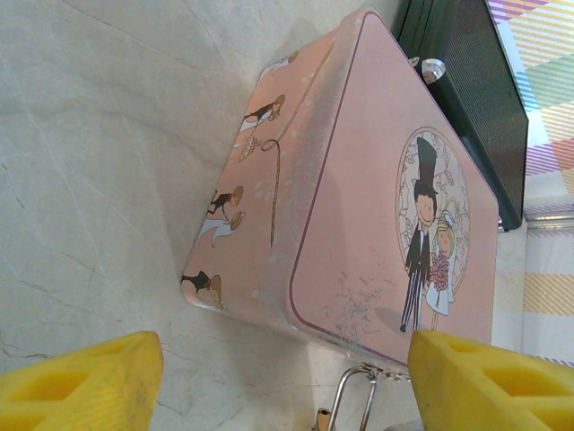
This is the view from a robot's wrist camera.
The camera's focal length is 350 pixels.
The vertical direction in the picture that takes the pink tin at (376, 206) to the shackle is down.
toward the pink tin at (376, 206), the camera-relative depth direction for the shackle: closer
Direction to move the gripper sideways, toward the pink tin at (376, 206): right.
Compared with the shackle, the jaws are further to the left in the image.
